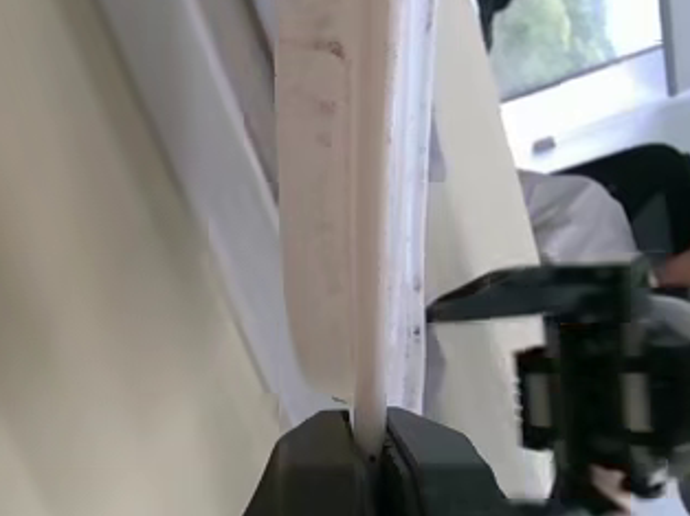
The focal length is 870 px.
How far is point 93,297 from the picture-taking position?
6.60 inches

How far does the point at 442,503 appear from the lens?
0.07m

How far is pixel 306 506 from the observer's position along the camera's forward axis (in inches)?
2.80

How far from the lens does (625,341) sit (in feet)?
0.94

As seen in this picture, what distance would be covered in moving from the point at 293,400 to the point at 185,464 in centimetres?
5.9

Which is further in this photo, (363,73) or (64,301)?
(64,301)

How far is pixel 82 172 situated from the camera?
176 mm

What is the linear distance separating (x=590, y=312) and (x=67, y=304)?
189 mm

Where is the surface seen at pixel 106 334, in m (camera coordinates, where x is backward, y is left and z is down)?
(-0.168, 0.047, 0.015)

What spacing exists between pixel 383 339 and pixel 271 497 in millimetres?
20

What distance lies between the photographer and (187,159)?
0.21m

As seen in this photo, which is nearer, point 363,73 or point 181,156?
point 363,73

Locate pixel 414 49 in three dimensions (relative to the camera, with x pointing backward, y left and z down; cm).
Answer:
(-8.7, -0.6, -2.0)

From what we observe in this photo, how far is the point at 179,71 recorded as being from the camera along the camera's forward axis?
0.686ft

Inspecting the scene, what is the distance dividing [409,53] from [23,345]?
93 mm

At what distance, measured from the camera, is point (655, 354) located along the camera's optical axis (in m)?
0.28

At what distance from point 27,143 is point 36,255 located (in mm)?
23

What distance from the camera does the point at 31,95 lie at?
0.554 ft

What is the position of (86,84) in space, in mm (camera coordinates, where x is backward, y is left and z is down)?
(-186, 55, -37)

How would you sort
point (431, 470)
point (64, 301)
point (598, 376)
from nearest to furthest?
point (431, 470) < point (64, 301) < point (598, 376)

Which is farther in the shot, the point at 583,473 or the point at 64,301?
the point at 583,473

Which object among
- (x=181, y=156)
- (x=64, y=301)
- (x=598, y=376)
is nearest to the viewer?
(x=64, y=301)

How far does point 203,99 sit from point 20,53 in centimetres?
5.3
